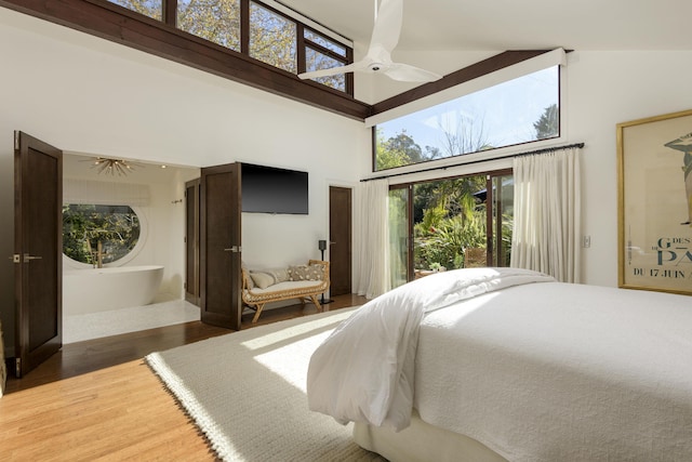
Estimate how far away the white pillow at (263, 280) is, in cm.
438.3
